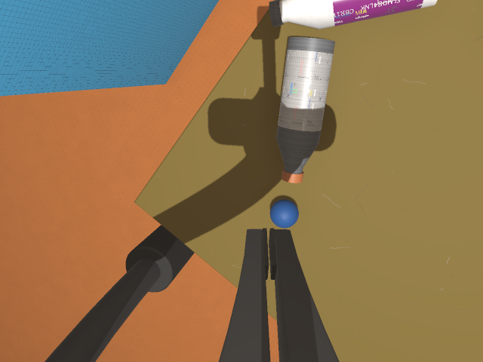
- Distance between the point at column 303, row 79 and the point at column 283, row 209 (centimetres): 18.3
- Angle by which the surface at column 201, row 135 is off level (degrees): 0
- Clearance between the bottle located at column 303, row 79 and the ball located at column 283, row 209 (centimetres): 3.5
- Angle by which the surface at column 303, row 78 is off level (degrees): 4
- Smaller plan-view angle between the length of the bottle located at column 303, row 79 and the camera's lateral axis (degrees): 85
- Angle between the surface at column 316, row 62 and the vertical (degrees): 67
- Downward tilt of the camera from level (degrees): 69
